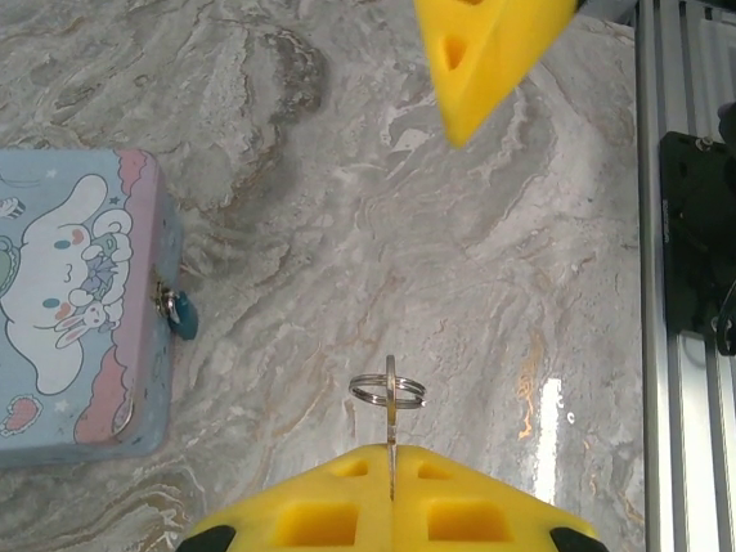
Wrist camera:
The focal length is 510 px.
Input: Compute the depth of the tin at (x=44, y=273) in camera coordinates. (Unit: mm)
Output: Approximately 261 millimetres.
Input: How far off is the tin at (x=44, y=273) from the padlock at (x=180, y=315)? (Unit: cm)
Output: Around 7.7 centimetres, point to point.
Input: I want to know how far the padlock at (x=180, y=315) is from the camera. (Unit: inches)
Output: 12.2 inches or so.
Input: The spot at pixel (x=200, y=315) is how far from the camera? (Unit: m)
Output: The camera is 0.339 metres from the spot at pixel (x=200, y=315).
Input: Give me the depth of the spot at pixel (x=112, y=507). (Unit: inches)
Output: Somewhere near 11.2 inches.
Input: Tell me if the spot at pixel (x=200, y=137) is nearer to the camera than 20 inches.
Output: Yes
